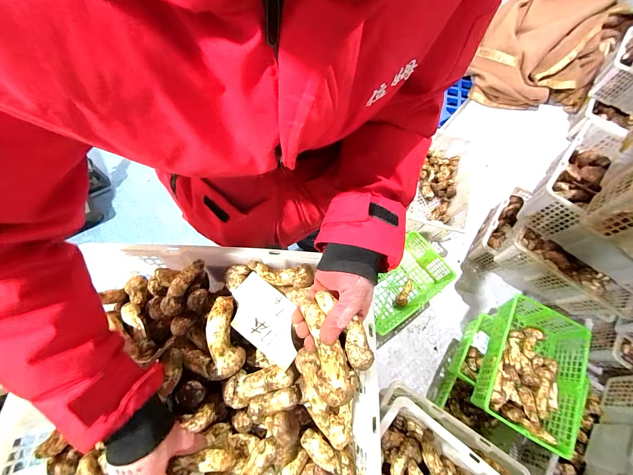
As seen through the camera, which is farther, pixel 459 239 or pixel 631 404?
pixel 459 239

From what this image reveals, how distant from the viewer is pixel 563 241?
0.82 m

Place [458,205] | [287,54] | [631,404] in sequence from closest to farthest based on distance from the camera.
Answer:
[287,54] → [631,404] → [458,205]

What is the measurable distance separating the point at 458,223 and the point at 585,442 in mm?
736

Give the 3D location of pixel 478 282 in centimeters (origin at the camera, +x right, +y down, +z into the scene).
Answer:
(65.3, 18.2, 112.5)

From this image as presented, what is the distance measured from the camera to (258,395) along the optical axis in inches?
15.98

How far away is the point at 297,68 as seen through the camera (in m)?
0.14

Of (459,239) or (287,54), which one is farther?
(459,239)

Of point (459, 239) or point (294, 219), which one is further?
point (459, 239)

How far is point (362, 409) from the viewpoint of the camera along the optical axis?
385mm

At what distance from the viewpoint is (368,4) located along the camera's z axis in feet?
0.34

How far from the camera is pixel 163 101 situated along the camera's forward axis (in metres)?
0.18

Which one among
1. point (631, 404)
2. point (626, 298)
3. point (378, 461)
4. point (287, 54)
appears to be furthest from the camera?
point (626, 298)

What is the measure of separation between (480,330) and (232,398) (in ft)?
2.81

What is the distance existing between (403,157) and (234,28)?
0.833 ft

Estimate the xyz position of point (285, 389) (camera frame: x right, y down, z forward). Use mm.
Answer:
(-43, 212, 389)

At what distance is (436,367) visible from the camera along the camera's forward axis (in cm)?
97.4

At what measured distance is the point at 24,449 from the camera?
1.153 ft

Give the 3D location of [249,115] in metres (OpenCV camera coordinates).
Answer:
(-0.044, -0.081, 0.185)

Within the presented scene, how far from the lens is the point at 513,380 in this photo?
740 millimetres

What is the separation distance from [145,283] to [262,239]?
0.23 metres

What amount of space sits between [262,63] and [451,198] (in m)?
1.23

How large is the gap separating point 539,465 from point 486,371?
32.7 centimetres
